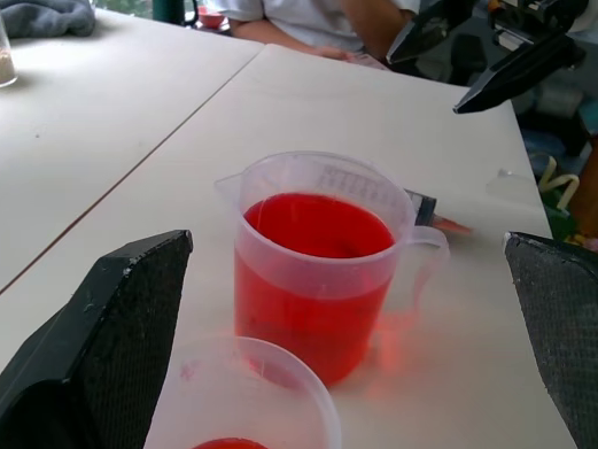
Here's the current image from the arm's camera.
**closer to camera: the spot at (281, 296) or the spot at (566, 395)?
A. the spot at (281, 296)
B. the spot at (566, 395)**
B

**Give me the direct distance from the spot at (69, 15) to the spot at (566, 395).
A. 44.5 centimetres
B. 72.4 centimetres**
B

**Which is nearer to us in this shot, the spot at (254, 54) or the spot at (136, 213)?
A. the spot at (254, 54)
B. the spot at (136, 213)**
B

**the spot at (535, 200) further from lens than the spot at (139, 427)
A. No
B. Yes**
B

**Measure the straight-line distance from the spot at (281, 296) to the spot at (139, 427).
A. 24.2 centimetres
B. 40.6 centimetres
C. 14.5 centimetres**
C

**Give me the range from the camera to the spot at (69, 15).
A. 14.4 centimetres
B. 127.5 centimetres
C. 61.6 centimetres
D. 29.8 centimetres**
C

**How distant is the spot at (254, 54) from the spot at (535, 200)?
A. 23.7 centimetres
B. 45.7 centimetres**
B

